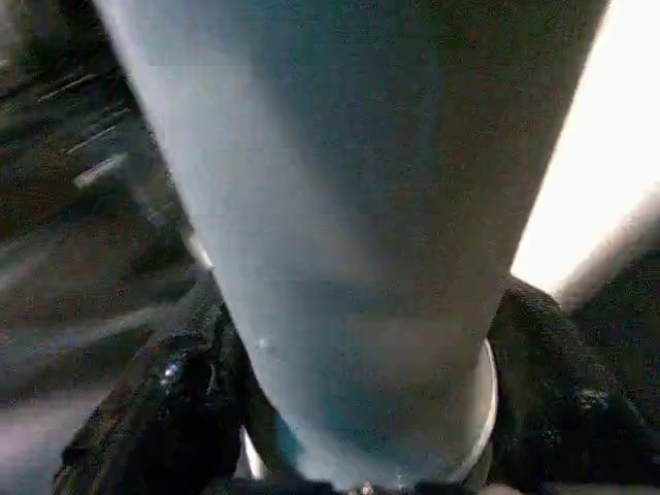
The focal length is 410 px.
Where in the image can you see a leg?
[351, 236]

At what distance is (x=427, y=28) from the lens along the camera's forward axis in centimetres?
3.4

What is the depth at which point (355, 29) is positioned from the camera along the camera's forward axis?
0.111 feet
